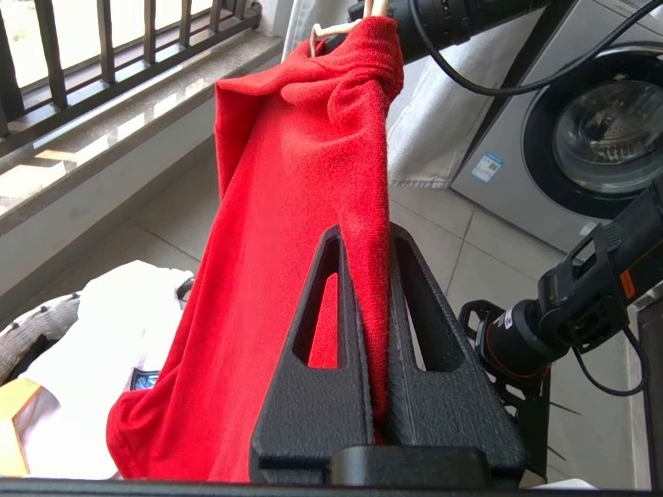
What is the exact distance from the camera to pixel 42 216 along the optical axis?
0.86m

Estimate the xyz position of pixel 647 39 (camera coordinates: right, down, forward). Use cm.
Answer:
(82.5, -54.7, 118.1)

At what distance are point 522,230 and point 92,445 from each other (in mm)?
1542

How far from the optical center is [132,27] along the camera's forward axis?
1065 millimetres

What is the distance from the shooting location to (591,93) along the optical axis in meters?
1.39

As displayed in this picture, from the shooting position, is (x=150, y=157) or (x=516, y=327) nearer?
(x=516, y=327)

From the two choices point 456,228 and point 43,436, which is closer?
point 43,436

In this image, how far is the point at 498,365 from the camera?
602mm

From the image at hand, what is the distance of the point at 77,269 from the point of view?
3.408 feet

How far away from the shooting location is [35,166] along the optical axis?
32.93 inches

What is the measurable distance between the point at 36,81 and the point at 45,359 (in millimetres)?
604

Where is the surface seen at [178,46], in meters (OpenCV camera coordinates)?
(-0.393, -0.517, 1.144)

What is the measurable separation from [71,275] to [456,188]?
4.147ft

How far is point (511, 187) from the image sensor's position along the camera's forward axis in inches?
60.67

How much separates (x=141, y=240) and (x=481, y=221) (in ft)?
3.76

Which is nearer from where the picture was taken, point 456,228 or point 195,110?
point 195,110

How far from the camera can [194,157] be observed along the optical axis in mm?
1336
